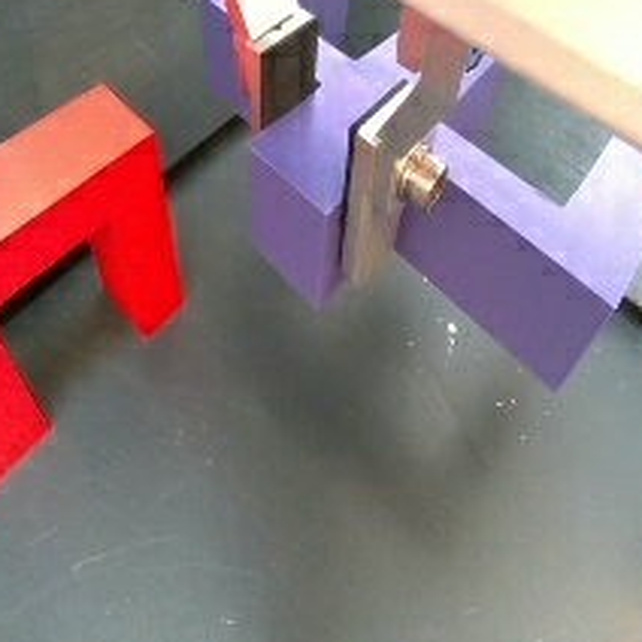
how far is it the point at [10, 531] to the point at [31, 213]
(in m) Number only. 0.082
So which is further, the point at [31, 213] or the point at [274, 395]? point at [274, 395]
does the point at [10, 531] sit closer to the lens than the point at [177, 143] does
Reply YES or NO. YES
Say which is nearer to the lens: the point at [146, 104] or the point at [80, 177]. point at [80, 177]
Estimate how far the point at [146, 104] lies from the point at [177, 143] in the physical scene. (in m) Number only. 0.020
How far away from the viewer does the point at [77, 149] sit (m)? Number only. 0.141
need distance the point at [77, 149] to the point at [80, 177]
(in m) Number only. 0.010
